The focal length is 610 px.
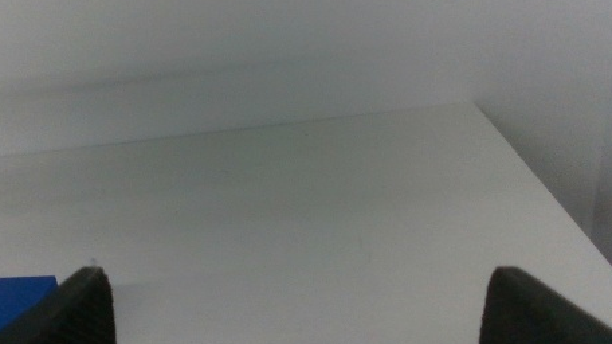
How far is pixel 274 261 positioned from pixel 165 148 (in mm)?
248

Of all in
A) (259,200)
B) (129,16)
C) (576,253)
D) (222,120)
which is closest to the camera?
(576,253)

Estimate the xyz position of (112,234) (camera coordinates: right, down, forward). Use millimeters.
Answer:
(-159, 51, 489)

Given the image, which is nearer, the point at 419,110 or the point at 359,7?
the point at 359,7

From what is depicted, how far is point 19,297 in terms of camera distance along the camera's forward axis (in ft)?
1.115

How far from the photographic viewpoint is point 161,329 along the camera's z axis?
1.251 ft

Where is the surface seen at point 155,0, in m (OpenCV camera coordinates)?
(-0.146, -0.166, 0.576)

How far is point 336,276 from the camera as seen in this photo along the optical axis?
41.7 centimetres

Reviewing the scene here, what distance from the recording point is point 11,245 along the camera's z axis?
19.16 inches

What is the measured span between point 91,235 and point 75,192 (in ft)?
0.284

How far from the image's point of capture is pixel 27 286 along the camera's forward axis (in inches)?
13.67

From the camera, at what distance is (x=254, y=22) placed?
594 millimetres

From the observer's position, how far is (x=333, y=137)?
61.8cm

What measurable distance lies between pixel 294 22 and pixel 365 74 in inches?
3.66

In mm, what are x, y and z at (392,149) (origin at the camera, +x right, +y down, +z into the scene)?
(81, -21, 582)

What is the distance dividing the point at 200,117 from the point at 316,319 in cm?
32.0

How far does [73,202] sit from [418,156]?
1.046 ft

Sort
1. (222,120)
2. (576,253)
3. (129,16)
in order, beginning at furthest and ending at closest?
(222,120)
(129,16)
(576,253)

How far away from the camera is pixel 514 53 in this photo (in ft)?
2.085

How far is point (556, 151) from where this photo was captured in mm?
694

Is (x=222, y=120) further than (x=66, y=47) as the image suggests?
Yes

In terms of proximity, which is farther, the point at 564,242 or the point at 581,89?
the point at 581,89

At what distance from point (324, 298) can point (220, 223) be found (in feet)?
0.421
